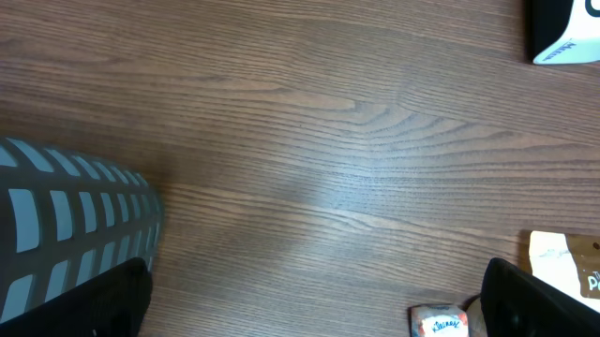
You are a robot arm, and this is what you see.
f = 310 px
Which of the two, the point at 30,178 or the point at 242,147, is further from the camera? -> The point at 242,147
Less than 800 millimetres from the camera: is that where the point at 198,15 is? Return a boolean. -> True
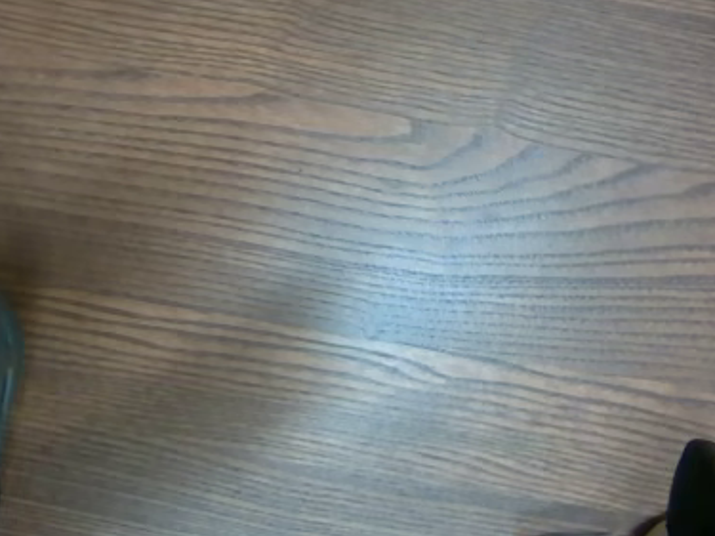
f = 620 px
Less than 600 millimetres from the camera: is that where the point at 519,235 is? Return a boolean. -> True
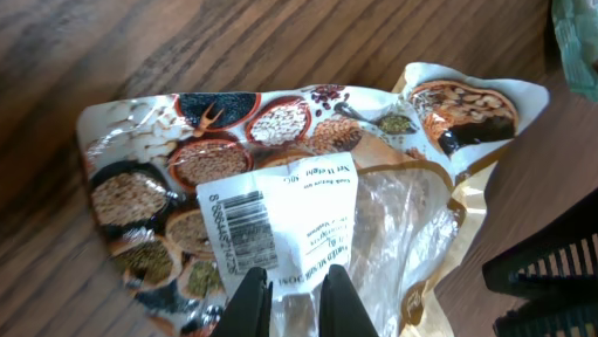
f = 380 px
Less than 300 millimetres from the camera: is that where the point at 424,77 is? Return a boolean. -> True
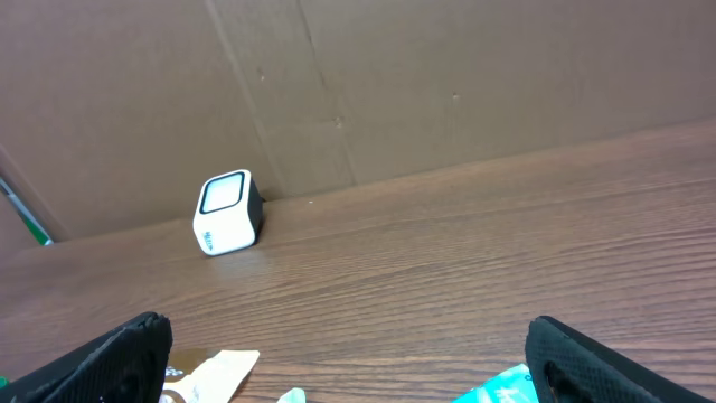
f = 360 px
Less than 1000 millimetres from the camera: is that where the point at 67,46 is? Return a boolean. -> True
